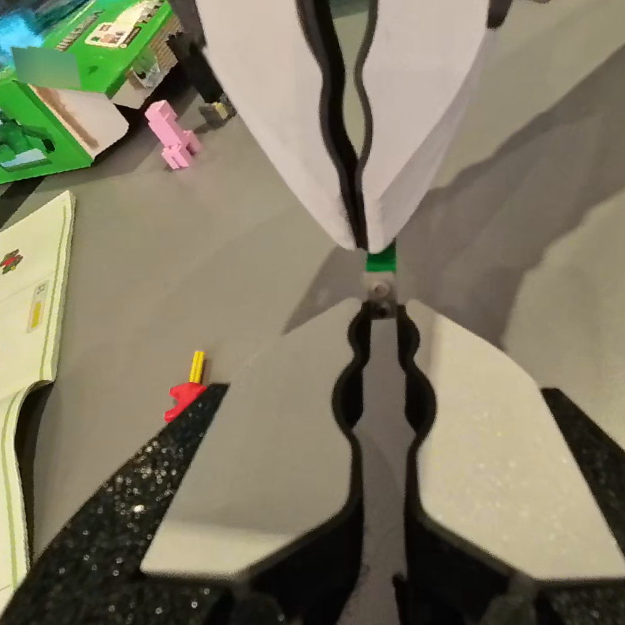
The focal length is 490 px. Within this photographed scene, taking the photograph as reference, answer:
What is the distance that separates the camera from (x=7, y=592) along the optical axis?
0.681 feet

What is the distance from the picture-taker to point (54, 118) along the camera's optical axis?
0.420m

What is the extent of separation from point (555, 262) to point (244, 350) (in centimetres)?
14.4

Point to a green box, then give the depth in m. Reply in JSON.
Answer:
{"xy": [2, 109], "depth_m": 0.426}

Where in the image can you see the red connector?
(183, 392)

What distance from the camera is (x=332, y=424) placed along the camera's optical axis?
86mm

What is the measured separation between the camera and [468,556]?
6.2 centimetres

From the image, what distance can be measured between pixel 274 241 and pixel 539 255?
0.144 meters

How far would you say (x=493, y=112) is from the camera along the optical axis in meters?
0.268

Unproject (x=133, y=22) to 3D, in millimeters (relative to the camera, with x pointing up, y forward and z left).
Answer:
(223, 421, 134)

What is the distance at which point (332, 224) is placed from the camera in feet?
0.416

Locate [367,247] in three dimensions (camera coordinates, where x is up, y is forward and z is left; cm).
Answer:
(1.7, 13.0, -1.5)

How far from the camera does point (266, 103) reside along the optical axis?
0.112 metres

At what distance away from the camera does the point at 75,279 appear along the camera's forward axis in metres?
0.348

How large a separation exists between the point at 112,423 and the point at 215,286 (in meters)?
0.085

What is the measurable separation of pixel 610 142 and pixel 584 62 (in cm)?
7.4
